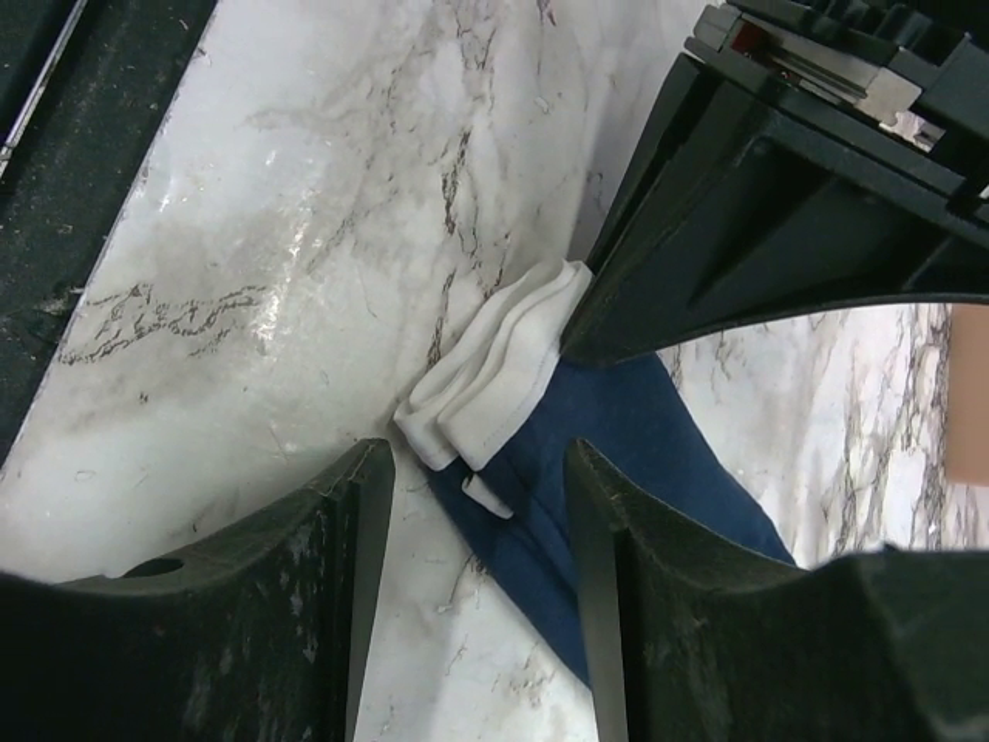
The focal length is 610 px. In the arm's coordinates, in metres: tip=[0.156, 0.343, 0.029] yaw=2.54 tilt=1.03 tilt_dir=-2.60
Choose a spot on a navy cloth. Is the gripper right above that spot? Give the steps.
Navy cloth: at (626, 408)
Going straight down, the gripper lands at: (470, 454)
Offset right in the picture ~ 0.057 m
Offset up in the picture ~ 0.010 m
Picture right, in the arm's axes = (cos(yaw), sin(yaw)) = (cos(2.54), sin(2.54)) = (-0.824, 0.566)
Picture up, in the arm's axes = (-sin(yaw), cos(yaw)) = (-0.566, -0.824)
Move = offset right * picture right + offset up * picture up = 0.057 * (-0.824, 0.566) + 0.010 * (-0.566, -0.824) = (-0.053, 0.024) m
Target = tip + move = (0.156, 0.343) + (-0.053, 0.024) = (0.103, 0.367) m
Length of the move = sqrt((-0.053)**2 + 0.024**2) = 0.058 m
Lined up (within 0.02 m)? 0.058 >= 0.02, so no
